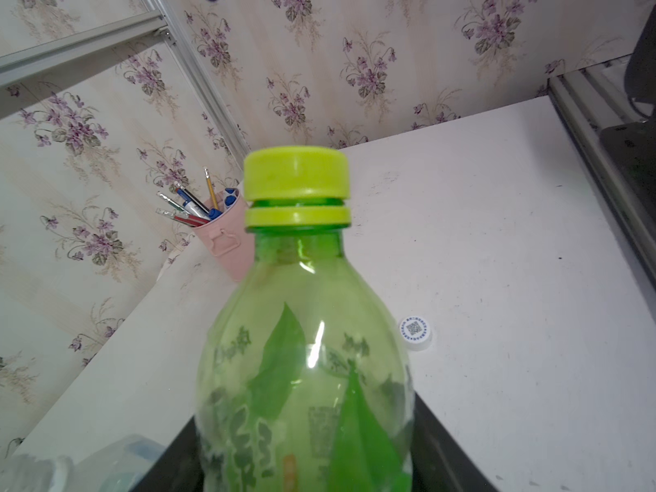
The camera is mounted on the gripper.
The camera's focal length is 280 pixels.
true distance pixel (613, 220) to pixel (339, 223) (centimeters) ... 36
true distance pixel (103, 179) to pixel (152, 35) (centimeters) ... 36
true distance pixel (174, 254) to pixel (574, 385) (centimeters) ... 68
lens-to-pixel (574, 385) distance (centimeters) ... 21
